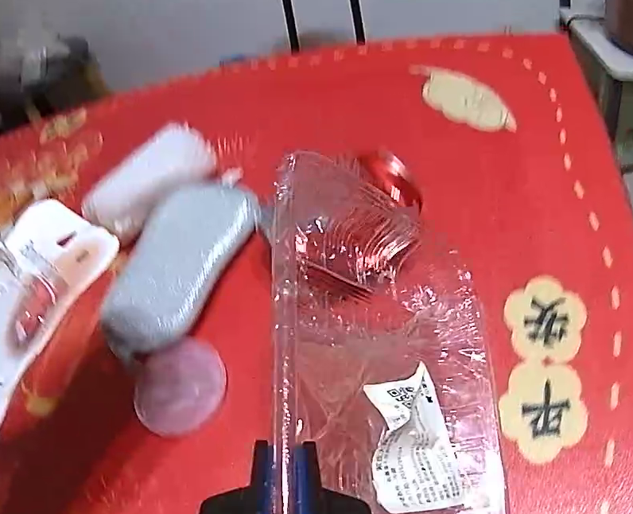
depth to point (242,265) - 0.358 metres
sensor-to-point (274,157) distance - 0.437 metres
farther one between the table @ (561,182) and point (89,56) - point (89,56)
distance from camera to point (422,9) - 1.236 metres
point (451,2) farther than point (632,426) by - 1.000 metres
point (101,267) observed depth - 0.190 metres
